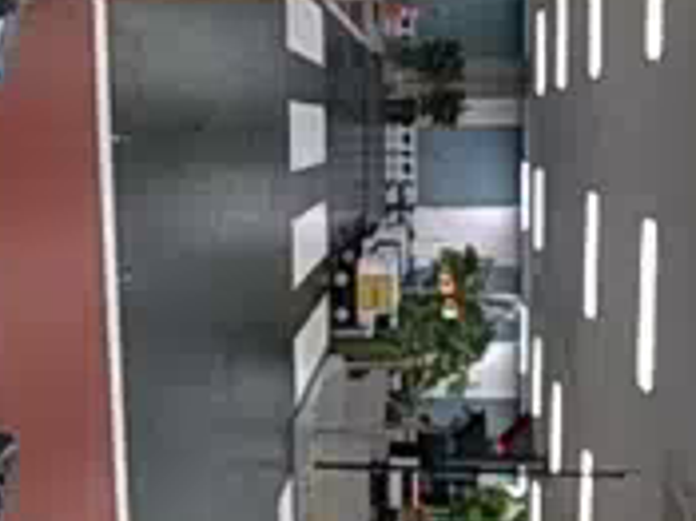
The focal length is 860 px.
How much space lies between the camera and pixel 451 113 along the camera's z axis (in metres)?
12.898

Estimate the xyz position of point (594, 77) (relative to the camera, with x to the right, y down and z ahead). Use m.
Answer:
(2.410, -1.794, 8.325)

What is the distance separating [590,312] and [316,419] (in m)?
3.055

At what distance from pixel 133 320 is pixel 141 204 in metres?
0.457

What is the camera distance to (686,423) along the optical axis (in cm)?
539.2

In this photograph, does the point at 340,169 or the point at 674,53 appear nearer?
the point at 674,53

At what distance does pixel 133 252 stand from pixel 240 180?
1.779 metres

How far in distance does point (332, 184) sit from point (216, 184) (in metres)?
4.347

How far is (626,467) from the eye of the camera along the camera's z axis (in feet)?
23.135

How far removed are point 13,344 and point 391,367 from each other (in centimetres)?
725.7

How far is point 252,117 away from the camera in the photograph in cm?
538.5

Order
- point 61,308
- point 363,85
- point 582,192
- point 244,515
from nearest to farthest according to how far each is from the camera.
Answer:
1. point 61,308
2. point 244,515
3. point 582,192
4. point 363,85

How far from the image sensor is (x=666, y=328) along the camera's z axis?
5.884 metres

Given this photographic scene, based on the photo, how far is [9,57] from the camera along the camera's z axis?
2.380m

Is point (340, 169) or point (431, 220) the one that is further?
point (431, 220)

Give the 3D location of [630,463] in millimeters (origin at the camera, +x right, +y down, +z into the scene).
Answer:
(2231, 1597, 6848)

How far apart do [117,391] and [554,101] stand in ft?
28.250

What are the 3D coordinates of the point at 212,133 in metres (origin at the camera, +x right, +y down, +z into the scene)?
(-0.705, -0.669, 4.488)

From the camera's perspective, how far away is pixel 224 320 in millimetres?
4750

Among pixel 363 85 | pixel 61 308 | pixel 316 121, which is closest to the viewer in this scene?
pixel 61 308

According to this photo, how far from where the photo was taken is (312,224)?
7.721 meters

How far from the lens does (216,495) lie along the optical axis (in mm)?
4573

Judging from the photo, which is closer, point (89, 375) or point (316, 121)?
point (89, 375)
